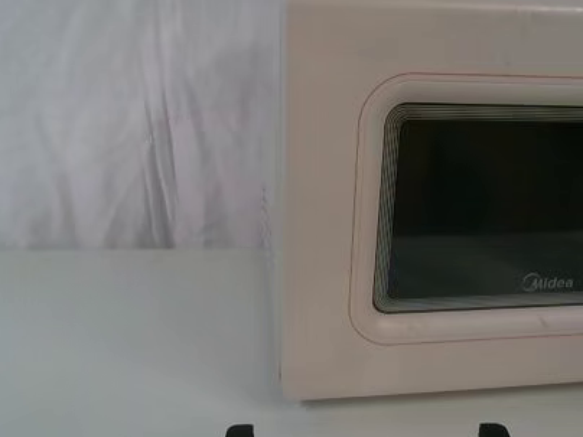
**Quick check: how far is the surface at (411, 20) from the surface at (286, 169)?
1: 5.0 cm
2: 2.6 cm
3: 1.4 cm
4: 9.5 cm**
4: 9.5 cm

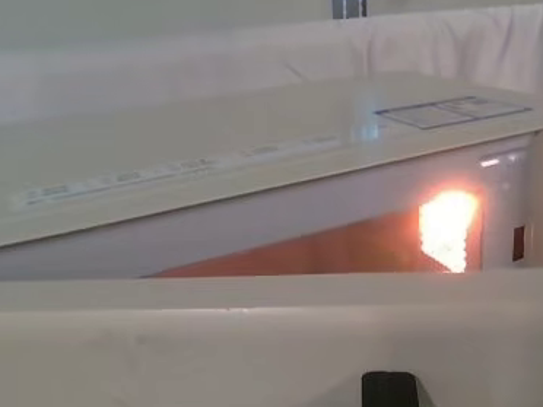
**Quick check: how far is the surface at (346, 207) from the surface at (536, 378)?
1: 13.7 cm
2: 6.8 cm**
1: 13.7 cm

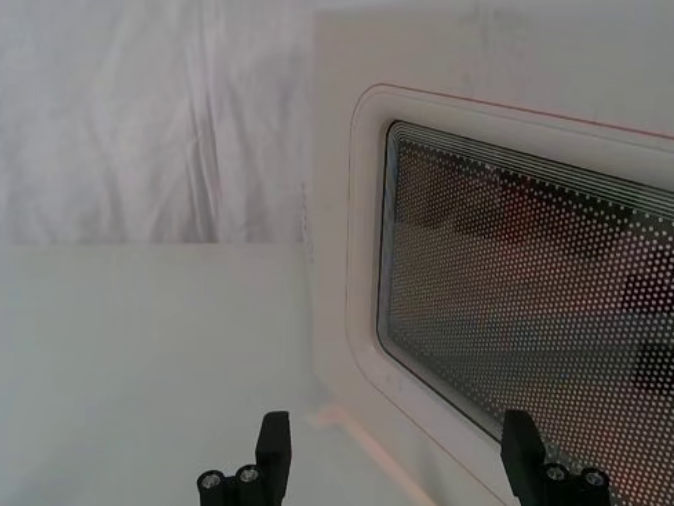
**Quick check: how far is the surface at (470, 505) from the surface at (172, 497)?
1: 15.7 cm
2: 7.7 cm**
1: 15.7 cm

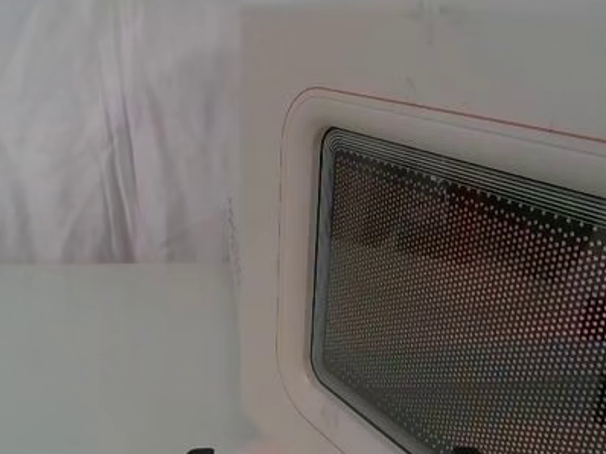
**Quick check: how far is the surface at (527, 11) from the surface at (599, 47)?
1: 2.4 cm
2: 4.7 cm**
1: 2.4 cm

